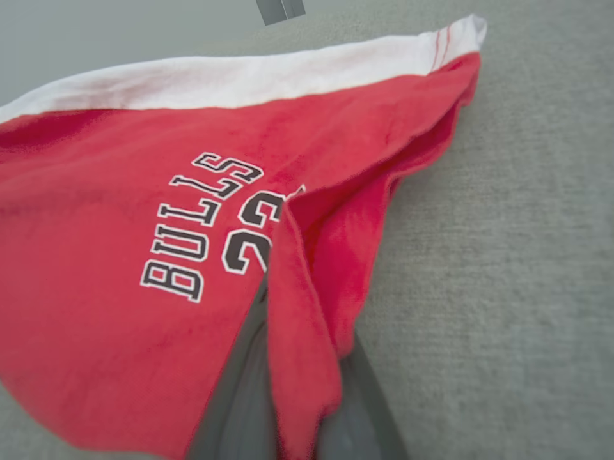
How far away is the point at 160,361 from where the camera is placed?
0.085 meters

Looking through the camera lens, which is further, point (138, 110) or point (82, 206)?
point (138, 110)

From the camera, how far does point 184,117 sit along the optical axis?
14.5 centimetres

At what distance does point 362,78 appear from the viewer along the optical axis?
12.7 cm

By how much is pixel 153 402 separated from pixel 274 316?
45 millimetres

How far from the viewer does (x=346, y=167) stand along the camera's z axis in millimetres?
99

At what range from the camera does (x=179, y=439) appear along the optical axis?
0.077 metres

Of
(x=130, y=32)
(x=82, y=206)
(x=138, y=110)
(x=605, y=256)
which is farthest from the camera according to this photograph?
(x=130, y=32)

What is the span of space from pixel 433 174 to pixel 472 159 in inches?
0.53

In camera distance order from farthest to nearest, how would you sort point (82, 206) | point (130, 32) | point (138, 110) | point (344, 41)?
point (130, 32)
point (344, 41)
point (138, 110)
point (82, 206)

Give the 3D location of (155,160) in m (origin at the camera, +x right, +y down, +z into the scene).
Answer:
(-0.061, -0.028, 0.122)

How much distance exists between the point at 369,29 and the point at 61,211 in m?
0.188

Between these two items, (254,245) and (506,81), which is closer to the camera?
(254,245)

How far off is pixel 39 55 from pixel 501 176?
90.7cm

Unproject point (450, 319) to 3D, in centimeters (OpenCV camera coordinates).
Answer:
(3.7, 2.3, 8.3)

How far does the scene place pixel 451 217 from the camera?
98mm

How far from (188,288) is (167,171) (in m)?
0.050

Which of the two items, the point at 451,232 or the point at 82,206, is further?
the point at 82,206

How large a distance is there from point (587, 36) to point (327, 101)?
0.109m

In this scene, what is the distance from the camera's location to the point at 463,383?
7.5cm

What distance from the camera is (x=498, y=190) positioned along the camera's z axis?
99 mm

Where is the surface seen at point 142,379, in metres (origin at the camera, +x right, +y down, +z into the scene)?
(-0.046, 0.042, 0.084)

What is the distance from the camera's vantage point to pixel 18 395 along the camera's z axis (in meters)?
0.092
